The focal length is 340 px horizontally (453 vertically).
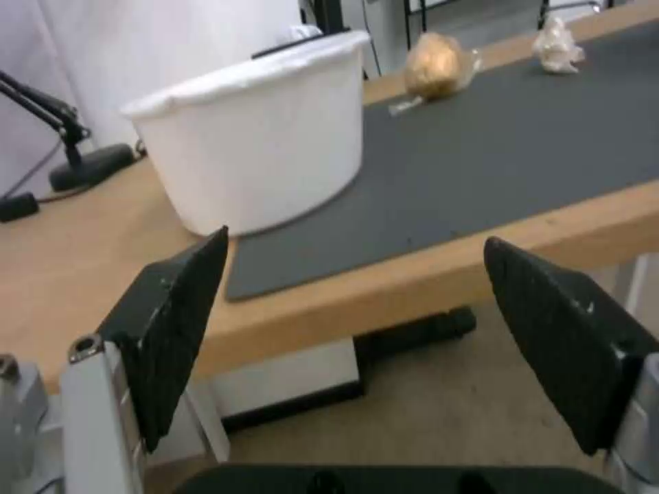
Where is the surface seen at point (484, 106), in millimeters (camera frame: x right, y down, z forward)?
(187, -126, 397)

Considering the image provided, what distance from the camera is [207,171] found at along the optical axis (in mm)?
247

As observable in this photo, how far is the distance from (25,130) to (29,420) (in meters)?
0.95

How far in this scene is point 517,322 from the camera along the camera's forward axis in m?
0.10

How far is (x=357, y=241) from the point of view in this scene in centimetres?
23.4

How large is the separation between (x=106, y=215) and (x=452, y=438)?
3.156 feet

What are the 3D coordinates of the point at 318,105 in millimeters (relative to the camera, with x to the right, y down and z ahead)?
(-8, -78, 244)

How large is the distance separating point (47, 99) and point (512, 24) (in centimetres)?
339.8

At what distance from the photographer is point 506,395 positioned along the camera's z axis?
102.7 cm

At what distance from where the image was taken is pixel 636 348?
7.1 centimetres

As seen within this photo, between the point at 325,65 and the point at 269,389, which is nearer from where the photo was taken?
the point at 325,65

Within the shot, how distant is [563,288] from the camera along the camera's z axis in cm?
8.7

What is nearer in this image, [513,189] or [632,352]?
[632,352]

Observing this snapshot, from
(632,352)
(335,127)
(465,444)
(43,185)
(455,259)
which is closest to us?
(632,352)

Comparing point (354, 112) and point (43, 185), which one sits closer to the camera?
point (354, 112)

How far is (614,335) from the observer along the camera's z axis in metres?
0.07

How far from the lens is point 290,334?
0.676 ft

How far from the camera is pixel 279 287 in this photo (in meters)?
0.21

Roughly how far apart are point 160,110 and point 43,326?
154mm

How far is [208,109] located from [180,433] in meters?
1.10

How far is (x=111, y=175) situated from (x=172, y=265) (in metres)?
0.62

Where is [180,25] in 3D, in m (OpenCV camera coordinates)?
(-0.329, -0.368, 0.734)

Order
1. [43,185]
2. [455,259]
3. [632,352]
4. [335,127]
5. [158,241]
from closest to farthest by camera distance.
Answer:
[632,352], [455,259], [335,127], [158,241], [43,185]
